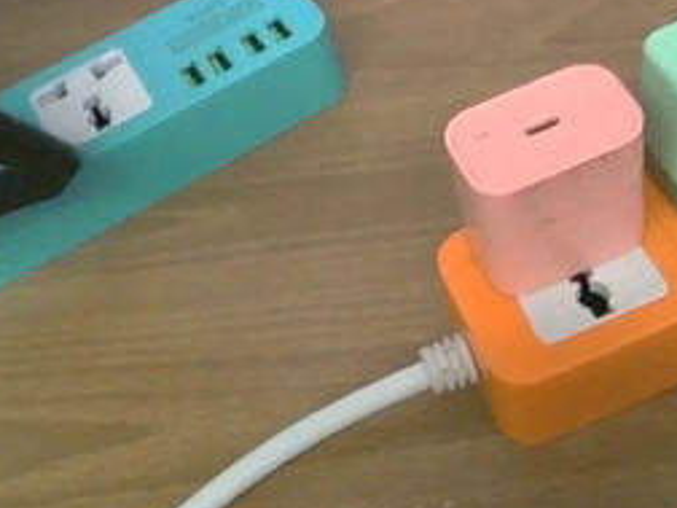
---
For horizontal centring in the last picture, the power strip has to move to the right.
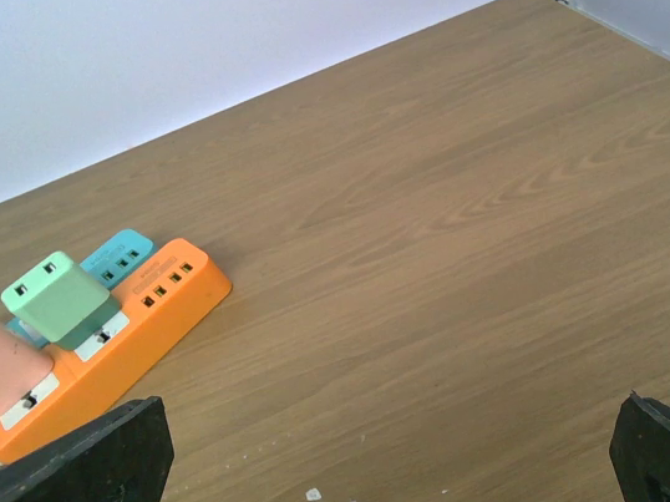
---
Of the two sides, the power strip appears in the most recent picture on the left.
